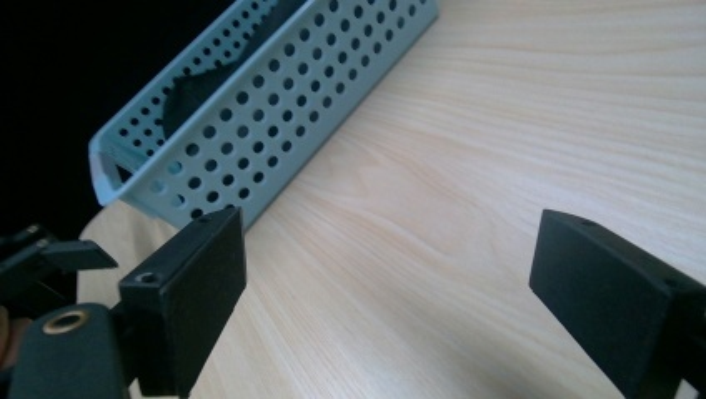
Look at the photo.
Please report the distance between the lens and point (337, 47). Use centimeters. 25.6 cm
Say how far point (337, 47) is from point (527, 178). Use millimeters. 162 mm
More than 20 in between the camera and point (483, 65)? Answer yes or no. no
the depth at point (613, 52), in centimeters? 18.4 cm
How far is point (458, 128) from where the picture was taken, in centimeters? 21.1 cm
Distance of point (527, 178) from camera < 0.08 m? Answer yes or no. no
